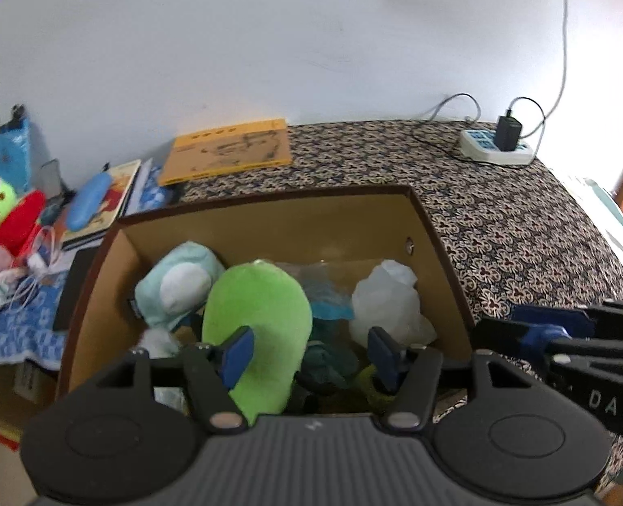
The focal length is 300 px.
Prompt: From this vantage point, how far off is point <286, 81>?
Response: around 56.3 cm

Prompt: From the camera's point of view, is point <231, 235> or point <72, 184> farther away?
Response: point <72, 184>

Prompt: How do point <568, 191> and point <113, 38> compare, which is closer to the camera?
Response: point <113, 38>

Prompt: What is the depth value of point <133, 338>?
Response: around 28.3 cm

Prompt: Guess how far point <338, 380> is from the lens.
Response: around 22.9 cm

